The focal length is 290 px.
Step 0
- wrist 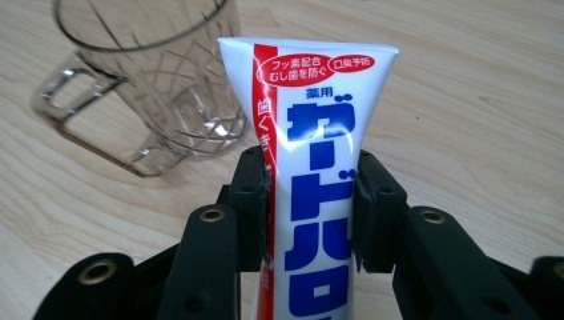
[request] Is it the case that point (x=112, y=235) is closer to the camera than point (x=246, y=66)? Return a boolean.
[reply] false
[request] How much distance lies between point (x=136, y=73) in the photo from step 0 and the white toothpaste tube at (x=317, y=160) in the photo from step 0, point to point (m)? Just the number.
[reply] 0.085
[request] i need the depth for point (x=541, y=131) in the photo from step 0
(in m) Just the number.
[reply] 0.198
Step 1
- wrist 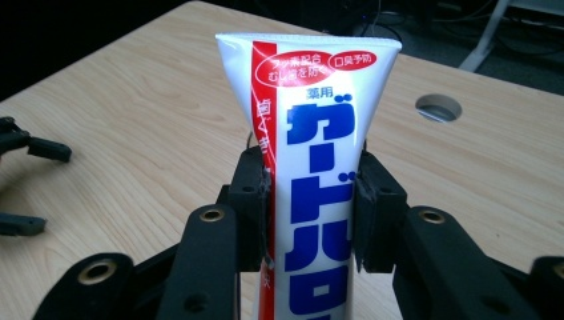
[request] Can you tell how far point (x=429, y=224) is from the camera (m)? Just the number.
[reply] 0.068
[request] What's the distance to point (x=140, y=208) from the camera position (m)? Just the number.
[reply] 0.293
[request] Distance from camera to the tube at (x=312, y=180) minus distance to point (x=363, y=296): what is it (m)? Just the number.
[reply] -0.132
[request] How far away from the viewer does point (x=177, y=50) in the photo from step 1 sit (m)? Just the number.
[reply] 0.486
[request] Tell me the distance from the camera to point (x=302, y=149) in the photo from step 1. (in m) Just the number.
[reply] 0.084
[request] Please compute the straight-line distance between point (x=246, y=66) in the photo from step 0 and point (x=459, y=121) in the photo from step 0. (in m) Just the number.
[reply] 0.184
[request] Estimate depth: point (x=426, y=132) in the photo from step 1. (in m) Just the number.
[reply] 0.310
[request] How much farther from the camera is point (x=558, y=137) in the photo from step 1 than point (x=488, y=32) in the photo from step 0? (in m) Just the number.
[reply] 0.046
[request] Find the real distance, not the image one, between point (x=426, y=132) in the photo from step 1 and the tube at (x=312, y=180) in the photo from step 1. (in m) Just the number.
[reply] 0.271
